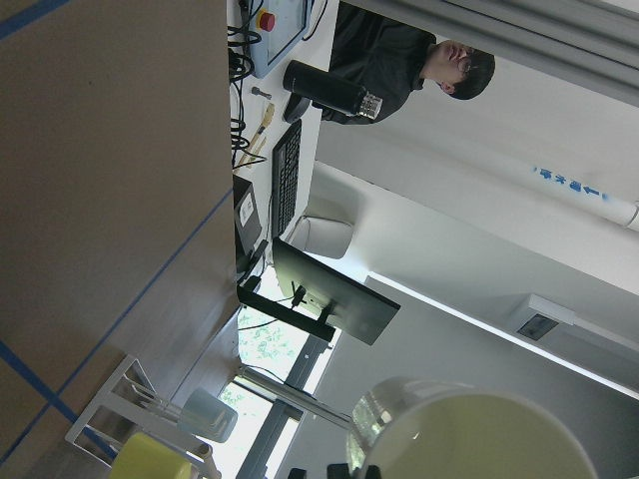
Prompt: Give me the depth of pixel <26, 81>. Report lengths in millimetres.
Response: 333 millimetres.

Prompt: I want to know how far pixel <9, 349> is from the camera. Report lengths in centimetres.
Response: 43.3 centimetres.

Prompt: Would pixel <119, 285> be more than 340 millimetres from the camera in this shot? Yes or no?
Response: Yes.

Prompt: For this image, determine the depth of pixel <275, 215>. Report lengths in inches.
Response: 55.8 inches.

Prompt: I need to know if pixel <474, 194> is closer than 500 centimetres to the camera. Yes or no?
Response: Yes.

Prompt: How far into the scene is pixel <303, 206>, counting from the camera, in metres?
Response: 1.762 metres.

